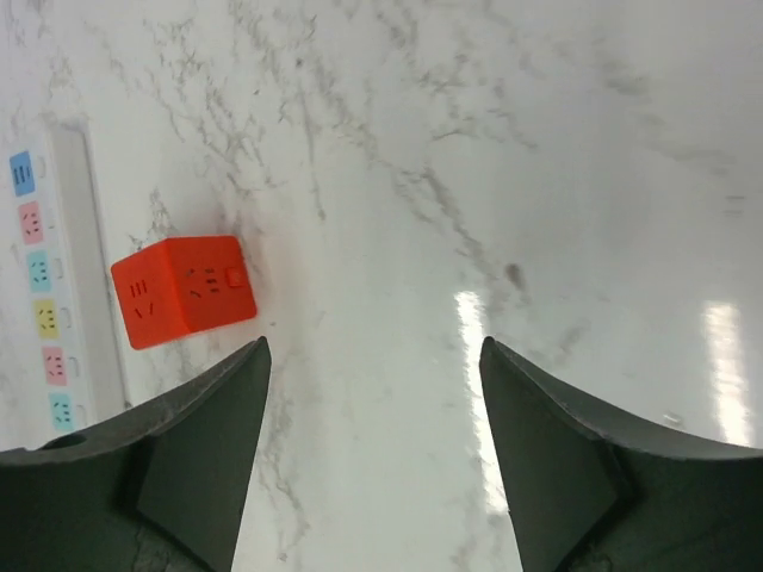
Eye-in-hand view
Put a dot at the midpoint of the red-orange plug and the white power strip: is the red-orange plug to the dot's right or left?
Right

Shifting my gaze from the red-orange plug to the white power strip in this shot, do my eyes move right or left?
Left

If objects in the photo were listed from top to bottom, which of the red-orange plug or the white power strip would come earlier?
The white power strip

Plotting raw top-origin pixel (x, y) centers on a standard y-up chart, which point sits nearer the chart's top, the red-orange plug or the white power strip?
The red-orange plug

